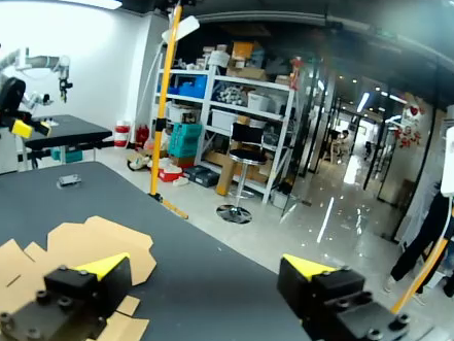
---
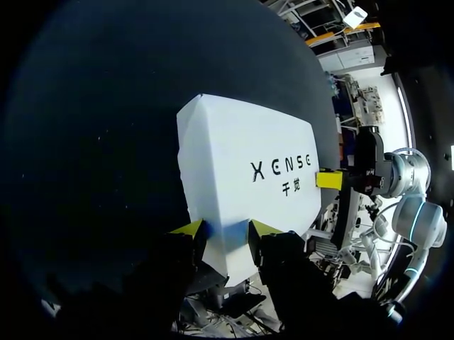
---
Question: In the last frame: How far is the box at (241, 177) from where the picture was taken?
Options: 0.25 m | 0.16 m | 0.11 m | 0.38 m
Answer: 0.11 m

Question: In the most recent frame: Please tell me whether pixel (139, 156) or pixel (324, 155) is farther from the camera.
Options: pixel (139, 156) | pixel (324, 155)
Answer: pixel (324, 155)

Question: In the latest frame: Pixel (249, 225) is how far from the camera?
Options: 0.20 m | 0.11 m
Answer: 0.11 m

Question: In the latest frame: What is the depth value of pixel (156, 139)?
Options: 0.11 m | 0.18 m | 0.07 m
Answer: 0.11 m

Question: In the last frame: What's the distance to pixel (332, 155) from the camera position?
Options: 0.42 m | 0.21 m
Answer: 0.42 m

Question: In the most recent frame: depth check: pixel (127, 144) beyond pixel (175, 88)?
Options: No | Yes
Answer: No

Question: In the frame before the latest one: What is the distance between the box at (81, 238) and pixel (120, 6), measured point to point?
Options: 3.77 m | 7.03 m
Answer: 3.77 m

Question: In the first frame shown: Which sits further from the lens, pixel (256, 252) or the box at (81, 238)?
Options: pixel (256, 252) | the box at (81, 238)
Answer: pixel (256, 252)

